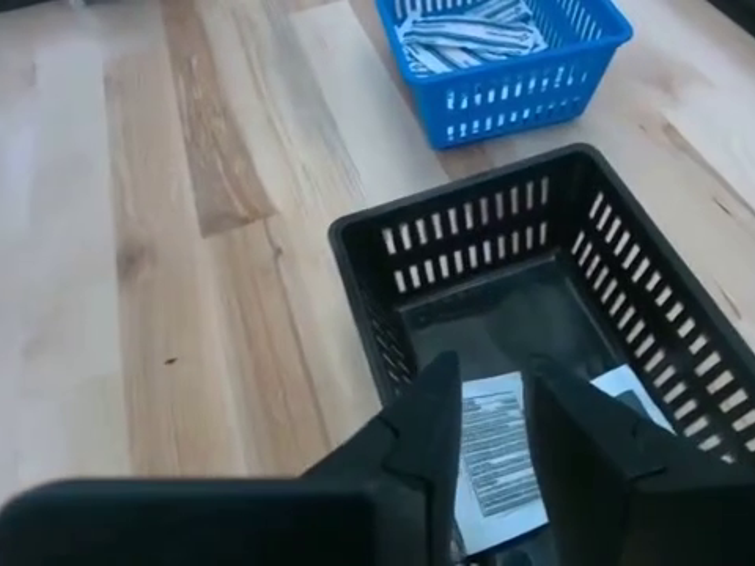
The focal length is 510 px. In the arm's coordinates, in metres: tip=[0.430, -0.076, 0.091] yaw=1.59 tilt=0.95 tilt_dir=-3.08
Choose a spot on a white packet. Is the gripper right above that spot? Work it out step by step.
White packet: pixel (494, 448)
Going straight down, the gripper lands at: (489, 476)
Error right in the image ≈ 0.002 m
Error up in the image ≈ 0.010 m
Image right, in the arm's axes = (cos(yaw), sin(yaw)) = (cos(1.59), sin(1.59)) = (-0.019, 1.000)
Image up, in the arm's axes = (-sin(yaw), cos(yaw)) = (-1.000, -0.019)
Move = error right × image right + error up × image up = 0.002 × (-0.019, 1.000) + 0.010 × (-1.000, -0.019) = (-0.010, 0.002) m
Target = tip + move = (0.430, -0.076) + (-0.010, 0.002) = (0.420, -0.074) m
Length of the move = √((-0.010)² + 0.002²) = 0.010 m
Lined up (within 0.02 m)? 0.010 < 0.02, so yes
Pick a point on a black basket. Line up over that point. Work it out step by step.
Black basket: pixel (680, 354)
Going straight down, the gripper lands at: (489, 476)
Error right in the image ≈ 0.070 m
Error up in the image ≈ 0.035 m
Image right, in the arm's axes = (cos(yaw), sin(yaw)) = (cos(1.59), sin(1.59)) = (-0.019, 1.000)
Image up, in the arm's axes = (-sin(yaw), cos(yaw)) = (-1.000, -0.019)
Move = error right × image right + error up × image up = 0.070 × (-0.019, 1.000) + 0.035 × (-1.000, -0.019) = (-0.036, 0.069) m
Target = tip + move = (0.430, -0.076) + (-0.036, 0.069) = (0.394, -0.007) m
Length of the move = √((-0.036)² + 0.069²) = 0.078 m
Lined up before moving (within 0.02 m)? 0.078 ≥ 0.02, so no
